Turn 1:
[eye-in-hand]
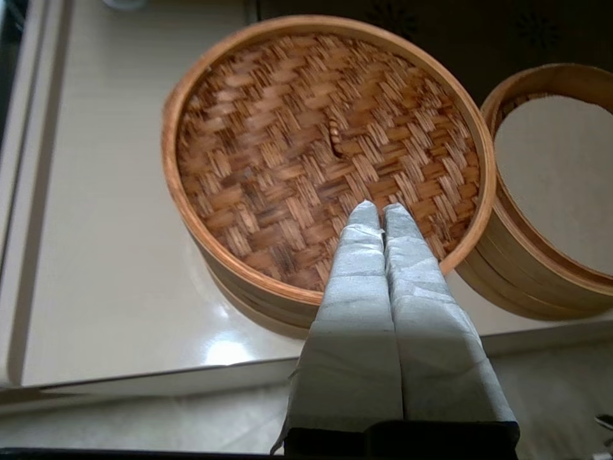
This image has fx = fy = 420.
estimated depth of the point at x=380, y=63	36 centimeters
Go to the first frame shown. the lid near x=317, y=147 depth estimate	33 centimeters
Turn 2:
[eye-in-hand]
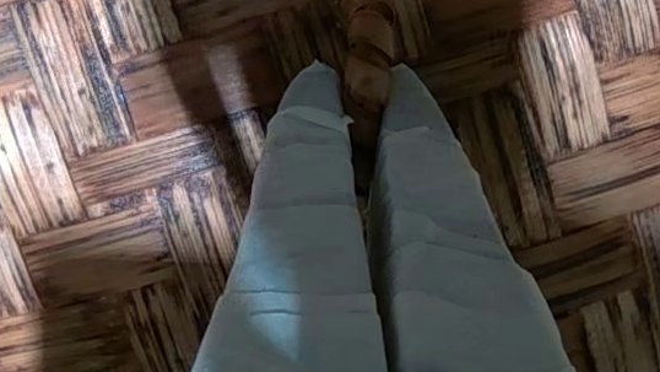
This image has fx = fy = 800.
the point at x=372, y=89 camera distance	13 centimeters
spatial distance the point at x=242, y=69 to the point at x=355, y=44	2 centimeters
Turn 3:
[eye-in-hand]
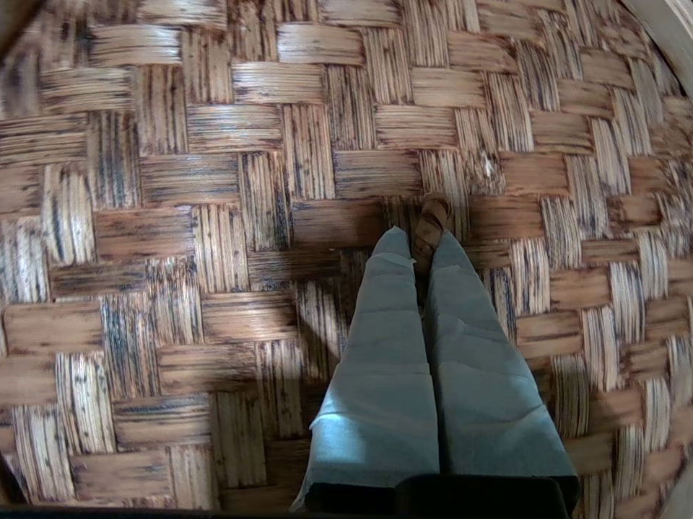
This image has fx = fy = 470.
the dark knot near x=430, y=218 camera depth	14 centimeters
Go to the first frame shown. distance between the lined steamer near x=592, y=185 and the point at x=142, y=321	48 centimeters
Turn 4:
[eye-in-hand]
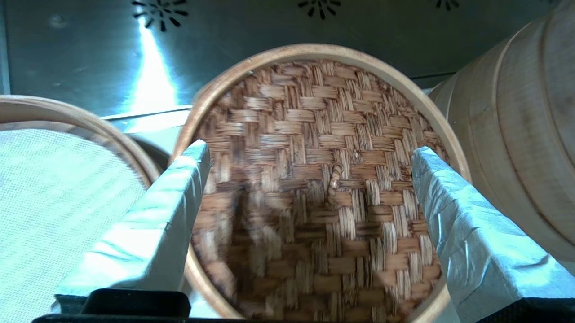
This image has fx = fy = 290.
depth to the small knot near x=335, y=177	26 centimeters
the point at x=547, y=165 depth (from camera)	21 centimeters
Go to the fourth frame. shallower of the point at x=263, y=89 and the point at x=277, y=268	The point at x=277, y=268
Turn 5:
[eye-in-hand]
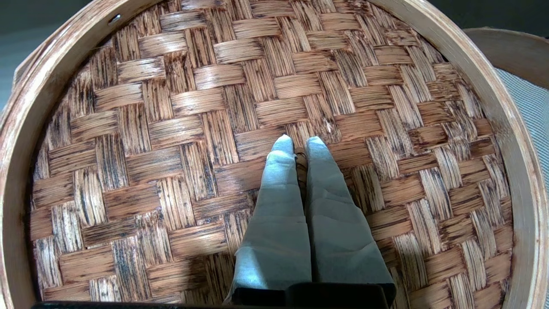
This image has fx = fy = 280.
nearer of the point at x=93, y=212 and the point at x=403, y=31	The point at x=93, y=212
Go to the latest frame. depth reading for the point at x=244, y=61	14 centimeters
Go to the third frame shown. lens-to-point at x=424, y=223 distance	14 centimeters
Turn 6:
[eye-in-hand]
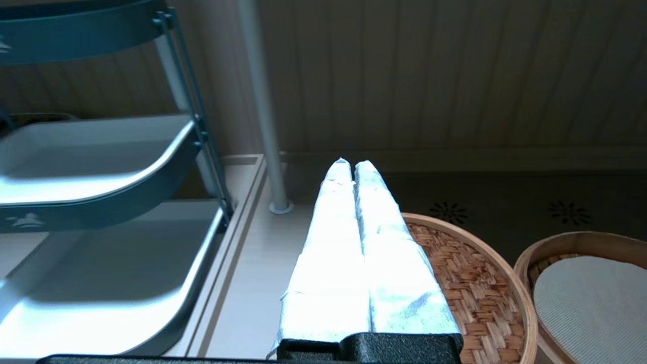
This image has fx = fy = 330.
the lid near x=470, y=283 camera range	37 centimeters
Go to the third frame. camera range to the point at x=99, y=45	14 centimeters
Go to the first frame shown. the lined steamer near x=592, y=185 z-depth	40 centimeters
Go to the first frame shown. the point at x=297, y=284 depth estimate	29 centimeters
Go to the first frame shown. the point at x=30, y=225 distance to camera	42 centimeters
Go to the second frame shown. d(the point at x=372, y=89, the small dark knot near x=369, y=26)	1 centimeter
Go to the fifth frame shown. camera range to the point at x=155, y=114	13 centimeters
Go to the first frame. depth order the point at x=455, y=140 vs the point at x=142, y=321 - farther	The point at x=142, y=321
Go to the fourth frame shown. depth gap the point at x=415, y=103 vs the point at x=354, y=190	4 centimeters
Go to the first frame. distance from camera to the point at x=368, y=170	32 centimeters
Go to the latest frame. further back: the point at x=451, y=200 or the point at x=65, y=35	The point at x=451, y=200
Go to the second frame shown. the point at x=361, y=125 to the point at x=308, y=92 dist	1 centimeter
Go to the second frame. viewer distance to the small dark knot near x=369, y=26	13 centimeters
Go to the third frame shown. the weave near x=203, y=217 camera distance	14 centimeters
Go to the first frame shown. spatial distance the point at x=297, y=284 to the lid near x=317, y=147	11 centimeters
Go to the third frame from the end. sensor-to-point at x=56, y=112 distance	28 centimeters
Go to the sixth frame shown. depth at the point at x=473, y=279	38 centimeters
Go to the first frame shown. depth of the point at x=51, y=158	47 centimeters
